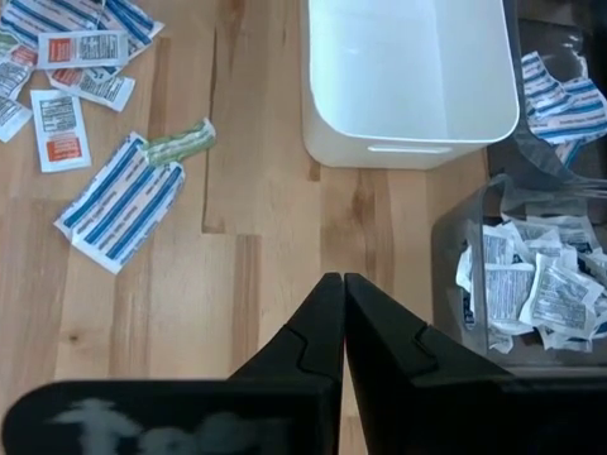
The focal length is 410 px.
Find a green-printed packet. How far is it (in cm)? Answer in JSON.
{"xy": [170, 149], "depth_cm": 30.4}
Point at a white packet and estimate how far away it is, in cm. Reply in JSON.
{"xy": [63, 147], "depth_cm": 29.2}
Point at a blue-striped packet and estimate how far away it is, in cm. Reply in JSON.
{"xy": [110, 219], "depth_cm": 28.8}
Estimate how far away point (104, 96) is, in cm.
30.2
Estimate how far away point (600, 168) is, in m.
0.365
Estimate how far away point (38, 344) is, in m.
0.265
